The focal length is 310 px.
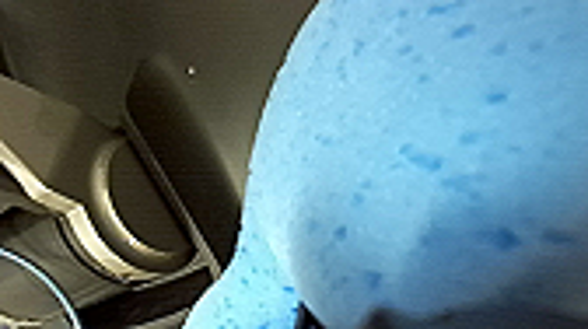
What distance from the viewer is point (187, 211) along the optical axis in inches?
9.84

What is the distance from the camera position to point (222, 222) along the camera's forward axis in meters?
0.267

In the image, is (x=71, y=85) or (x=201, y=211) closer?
(x=201, y=211)

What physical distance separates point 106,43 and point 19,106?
0.150 meters

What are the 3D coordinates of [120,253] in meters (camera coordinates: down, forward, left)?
(0.060, 0.211, 0.114)

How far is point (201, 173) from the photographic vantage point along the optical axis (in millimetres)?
262

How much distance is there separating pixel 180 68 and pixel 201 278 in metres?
0.209

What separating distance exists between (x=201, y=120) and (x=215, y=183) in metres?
0.056

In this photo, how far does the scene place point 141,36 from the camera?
0.277 metres

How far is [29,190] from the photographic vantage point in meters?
0.184

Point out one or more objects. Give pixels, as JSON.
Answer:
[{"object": "bright blue sponge", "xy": [421, 152]}]

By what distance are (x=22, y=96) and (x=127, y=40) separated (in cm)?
11.6

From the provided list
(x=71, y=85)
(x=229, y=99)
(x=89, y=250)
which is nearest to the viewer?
(x=89, y=250)

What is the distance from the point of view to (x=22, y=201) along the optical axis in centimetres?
18.6

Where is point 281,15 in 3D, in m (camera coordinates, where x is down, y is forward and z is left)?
(-0.116, 0.233, 0.003)

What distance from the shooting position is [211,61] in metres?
0.255

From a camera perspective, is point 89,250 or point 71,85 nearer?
point 89,250

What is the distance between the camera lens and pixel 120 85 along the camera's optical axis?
12.54 inches
